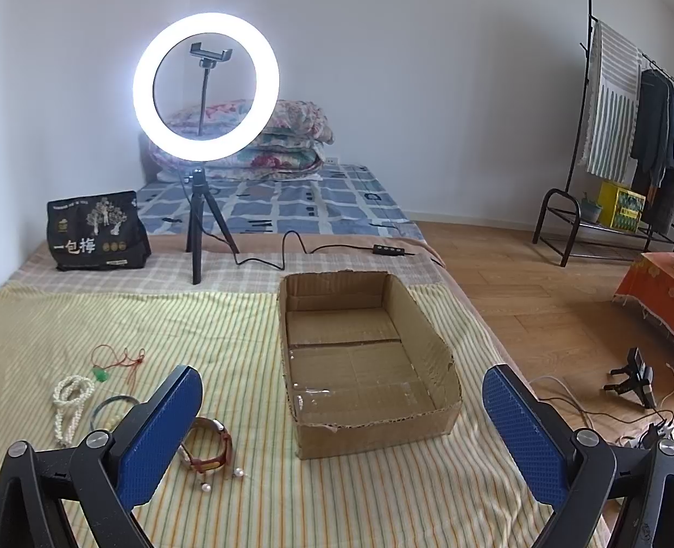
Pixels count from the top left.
range to the spot at pixel (484, 2) ... 127 centimetres
foreground pick, the spot at pixel (144, 334) vs the spot at pixel (503, 296) ... the spot at pixel (144, 334)
measured depth of the spot at pixel (346, 10) ... 132 centimetres
